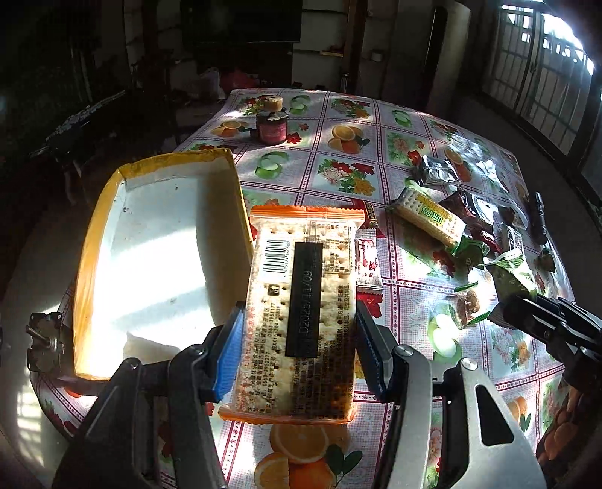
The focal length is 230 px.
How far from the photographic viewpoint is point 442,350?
0.183 m

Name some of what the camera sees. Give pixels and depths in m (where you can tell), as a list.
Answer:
- tray (90, 240)
- long cracker pack (301, 312): 0.106 m

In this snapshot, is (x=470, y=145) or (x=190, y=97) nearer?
(x=470, y=145)

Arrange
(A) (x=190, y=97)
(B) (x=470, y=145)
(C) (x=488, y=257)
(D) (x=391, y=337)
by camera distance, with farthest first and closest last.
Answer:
(A) (x=190, y=97)
(B) (x=470, y=145)
(C) (x=488, y=257)
(D) (x=391, y=337)

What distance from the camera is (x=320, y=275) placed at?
0.115 m

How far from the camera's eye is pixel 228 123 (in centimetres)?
44.9

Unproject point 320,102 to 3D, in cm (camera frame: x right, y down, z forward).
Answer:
(5.1, -34.7, 47.2)

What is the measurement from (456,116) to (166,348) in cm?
231.7

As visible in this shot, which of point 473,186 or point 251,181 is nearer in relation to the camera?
point 251,181

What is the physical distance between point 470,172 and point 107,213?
64.2 cm

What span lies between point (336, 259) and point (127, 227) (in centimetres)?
27.8

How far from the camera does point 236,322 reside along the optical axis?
0.097 metres

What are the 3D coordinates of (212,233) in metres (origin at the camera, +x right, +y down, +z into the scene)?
(-0.100, -0.017, 0.255)

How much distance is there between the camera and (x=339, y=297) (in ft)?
0.359

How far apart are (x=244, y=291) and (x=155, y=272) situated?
0.105 meters

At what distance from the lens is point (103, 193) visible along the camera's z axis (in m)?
0.215

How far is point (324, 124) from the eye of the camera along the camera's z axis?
43.3cm

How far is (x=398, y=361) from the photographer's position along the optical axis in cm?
7.1
